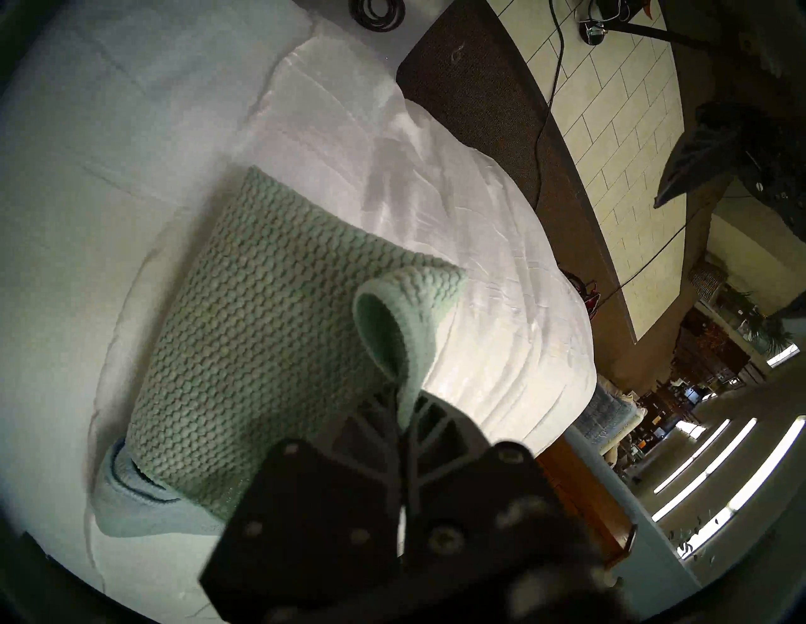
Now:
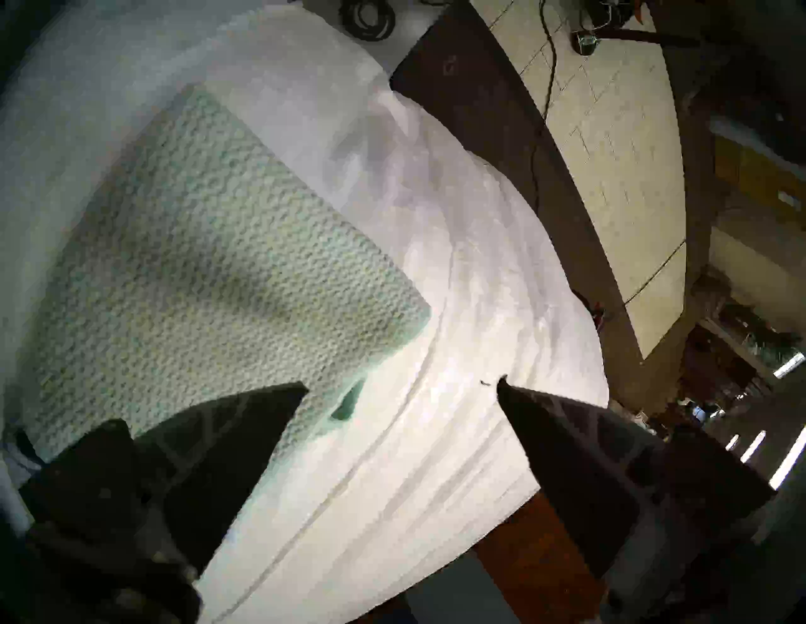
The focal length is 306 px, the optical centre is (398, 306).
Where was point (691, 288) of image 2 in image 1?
[688, 273]
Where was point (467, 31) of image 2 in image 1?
[475, 20]
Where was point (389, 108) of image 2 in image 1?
[406, 132]
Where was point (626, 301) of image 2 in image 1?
[622, 284]
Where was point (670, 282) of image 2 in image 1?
[667, 267]
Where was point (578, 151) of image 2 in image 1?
[582, 138]
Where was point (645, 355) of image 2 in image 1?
[639, 336]
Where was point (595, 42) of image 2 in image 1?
[603, 33]
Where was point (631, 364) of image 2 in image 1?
[625, 345]
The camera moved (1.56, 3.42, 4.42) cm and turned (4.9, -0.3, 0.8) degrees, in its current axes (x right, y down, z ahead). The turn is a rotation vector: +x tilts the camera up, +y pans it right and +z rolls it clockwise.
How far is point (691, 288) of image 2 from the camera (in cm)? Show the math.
In image 1: (688, 273)
Lens distortion: too large to triangulate
Depth ≈ 292.3 cm
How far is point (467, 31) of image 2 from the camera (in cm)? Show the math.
In image 1: (475, 20)
Lens distortion: too large to triangulate
Depth ≈ 74.3 cm
